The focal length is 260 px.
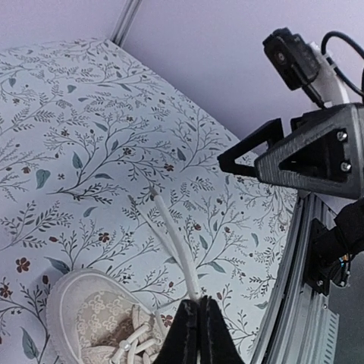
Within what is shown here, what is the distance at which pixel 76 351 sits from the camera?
0.169m

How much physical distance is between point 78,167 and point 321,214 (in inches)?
22.50

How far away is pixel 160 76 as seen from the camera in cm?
70.8

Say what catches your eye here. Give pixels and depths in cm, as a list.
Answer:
- shoe (97, 319): 20.2 cm

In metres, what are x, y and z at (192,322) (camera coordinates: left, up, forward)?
(-0.003, -0.046, 0.077)

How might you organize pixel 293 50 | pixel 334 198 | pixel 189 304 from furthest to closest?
pixel 334 198, pixel 293 50, pixel 189 304

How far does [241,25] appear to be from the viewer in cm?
53.7

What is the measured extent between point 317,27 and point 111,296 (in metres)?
0.628

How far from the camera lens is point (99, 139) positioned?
401 mm

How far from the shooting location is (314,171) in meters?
0.168

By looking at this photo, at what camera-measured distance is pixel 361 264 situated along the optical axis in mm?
541

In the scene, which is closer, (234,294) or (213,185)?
(234,294)

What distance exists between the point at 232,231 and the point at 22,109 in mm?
400

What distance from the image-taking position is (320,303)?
385mm

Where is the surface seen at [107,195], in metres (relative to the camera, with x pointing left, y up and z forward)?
(0.102, -0.018, 0.343)

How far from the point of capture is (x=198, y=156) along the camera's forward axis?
0.498 m

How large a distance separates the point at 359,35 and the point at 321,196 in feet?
1.432

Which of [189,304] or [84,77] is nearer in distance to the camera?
[189,304]
